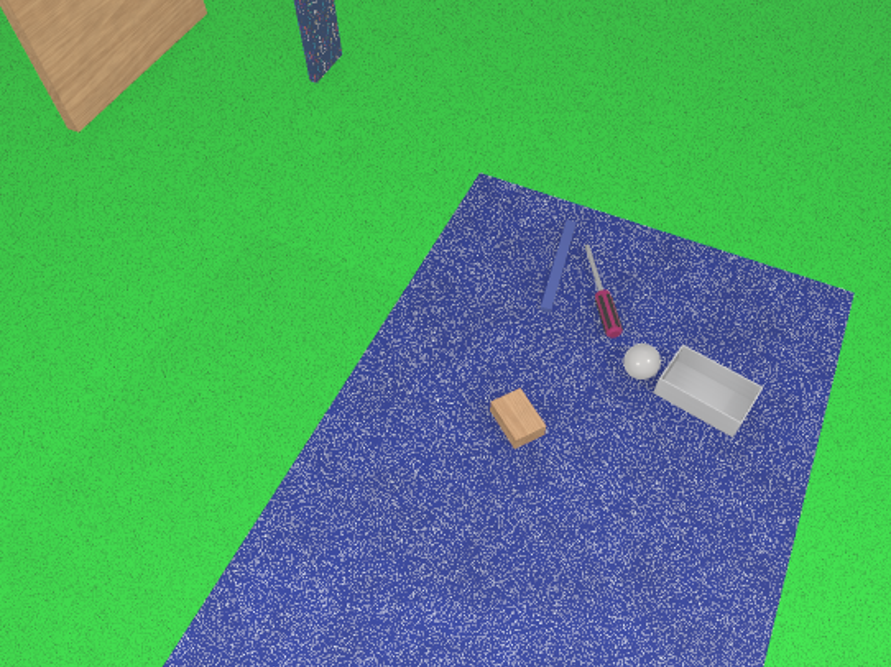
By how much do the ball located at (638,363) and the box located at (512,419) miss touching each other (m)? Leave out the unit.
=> 0.13
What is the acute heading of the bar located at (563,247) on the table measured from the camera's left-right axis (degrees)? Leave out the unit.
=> 73
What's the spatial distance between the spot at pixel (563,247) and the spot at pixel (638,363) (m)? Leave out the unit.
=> 0.22
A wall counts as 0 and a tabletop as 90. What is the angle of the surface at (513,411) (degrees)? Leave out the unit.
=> 90
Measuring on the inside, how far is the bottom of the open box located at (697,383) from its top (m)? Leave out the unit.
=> 0.03
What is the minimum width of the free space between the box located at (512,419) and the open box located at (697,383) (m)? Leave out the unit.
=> 0.15
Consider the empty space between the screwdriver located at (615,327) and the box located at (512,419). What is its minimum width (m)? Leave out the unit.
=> 0.14
